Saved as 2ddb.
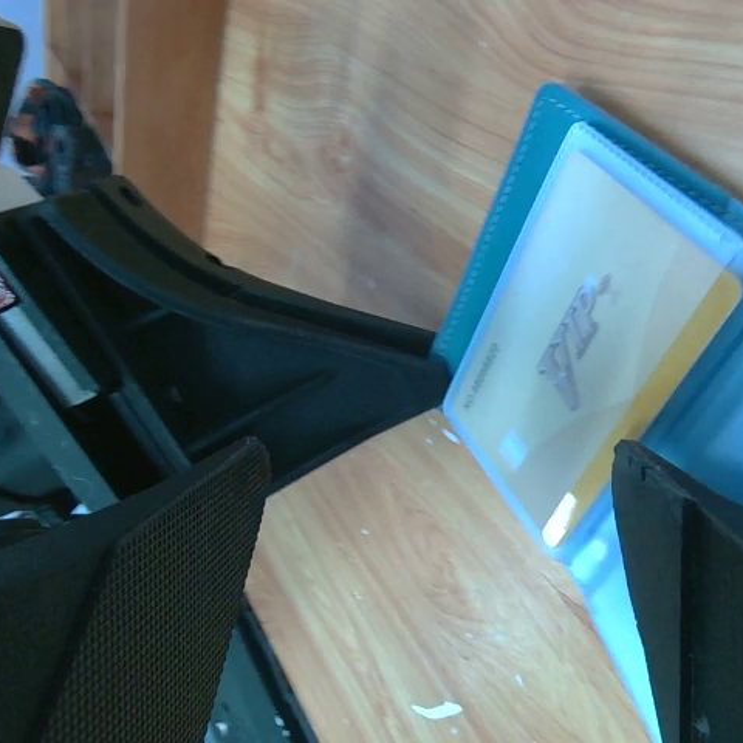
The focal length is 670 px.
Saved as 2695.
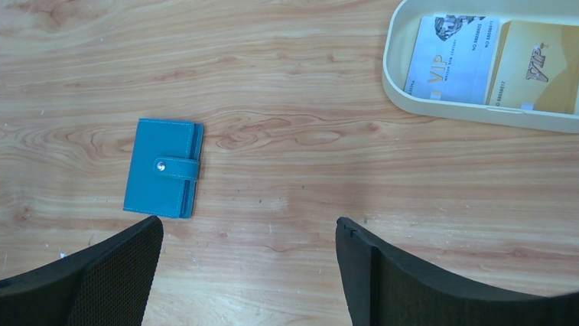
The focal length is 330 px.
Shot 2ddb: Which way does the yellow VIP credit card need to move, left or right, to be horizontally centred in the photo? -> left
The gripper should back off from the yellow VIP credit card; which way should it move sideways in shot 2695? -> left
